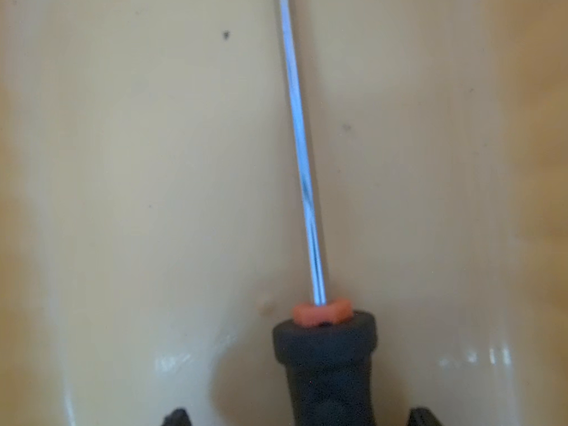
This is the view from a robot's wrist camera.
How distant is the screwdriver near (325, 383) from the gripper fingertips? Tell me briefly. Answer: Measured from the fingertips, the screwdriver near (325, 383) is 0.014 meters away.
